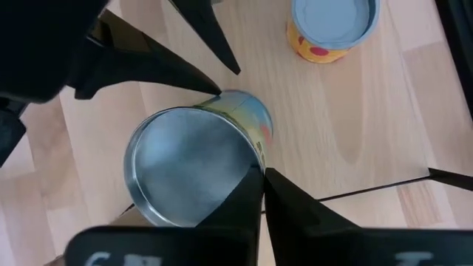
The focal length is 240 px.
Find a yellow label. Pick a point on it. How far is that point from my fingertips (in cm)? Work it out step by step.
Where the fingertips would meet: at (260, 177), depth ≈ 11.0 cm
Yellow label: at (314, 52), depth ≈ 19.1 cm
Ahead = object depth − fingertip depth = 19.1 − 11.0 = 8.1 cm
Right of the fingertips ≈ 5.1 cm
Down from the fingertips ≈ -8.5 cm
Straight-line distance = √(ahead² + right² + down²) = √(8.1² + 5.1² + (-8.5)²) = 12.8 cm
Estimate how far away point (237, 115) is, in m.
0.115
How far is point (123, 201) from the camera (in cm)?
26.0
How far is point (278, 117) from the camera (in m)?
0.211
